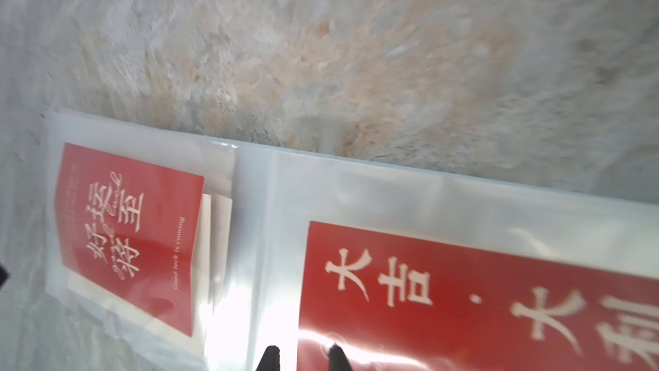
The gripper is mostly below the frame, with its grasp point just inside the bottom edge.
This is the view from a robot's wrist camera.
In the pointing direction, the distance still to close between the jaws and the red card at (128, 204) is 9.7 cm.
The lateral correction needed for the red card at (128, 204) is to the left.
